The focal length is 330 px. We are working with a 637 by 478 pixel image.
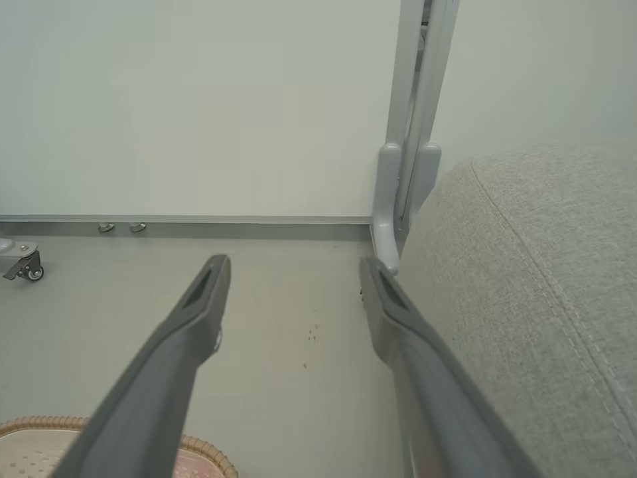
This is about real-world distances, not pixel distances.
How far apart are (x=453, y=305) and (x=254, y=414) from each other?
0.33 m

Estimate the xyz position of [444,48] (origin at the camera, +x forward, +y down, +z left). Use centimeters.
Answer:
(50.9, -28.9, -19.0)

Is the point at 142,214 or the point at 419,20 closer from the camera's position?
the point at 419,20

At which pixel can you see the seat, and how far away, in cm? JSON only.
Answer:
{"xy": [587, 279], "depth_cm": 19.3}

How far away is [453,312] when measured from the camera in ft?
0.84

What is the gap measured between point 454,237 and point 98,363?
565 millimetres

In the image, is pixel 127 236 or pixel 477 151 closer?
pixel 477 151

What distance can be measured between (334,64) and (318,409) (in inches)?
20.62

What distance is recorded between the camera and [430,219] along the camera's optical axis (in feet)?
1.14

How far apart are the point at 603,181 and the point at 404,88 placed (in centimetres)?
36.7

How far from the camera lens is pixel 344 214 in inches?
27.39

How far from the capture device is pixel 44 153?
0.61m

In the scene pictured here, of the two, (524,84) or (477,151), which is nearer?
(524,84)

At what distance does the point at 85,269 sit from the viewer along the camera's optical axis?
2.216ft

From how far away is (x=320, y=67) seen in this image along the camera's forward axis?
1.720ft

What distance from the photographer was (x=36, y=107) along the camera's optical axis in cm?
55.1

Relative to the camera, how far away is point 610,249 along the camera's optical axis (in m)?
0.20

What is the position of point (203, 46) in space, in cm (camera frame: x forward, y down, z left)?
(50.2, -31.1, 18.5)
